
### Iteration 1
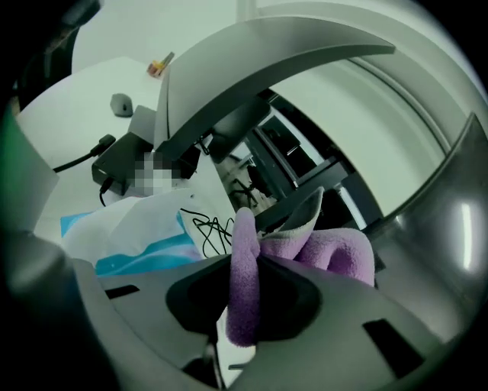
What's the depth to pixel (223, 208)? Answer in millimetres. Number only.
303
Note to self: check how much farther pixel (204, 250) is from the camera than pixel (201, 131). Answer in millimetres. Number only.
112
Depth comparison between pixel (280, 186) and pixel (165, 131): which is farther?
pixel (280, 186)

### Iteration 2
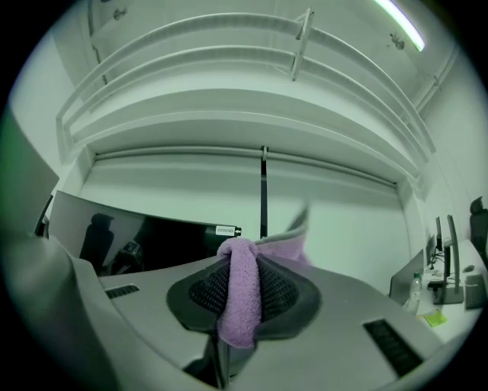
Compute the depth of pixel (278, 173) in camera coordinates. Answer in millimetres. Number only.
719
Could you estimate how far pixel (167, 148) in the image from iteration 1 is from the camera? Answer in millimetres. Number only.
80
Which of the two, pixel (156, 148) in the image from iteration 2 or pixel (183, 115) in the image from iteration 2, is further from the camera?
pixel (156, 148) in the image from iteration 2
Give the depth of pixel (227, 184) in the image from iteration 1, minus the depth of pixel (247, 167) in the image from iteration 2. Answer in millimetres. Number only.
1347
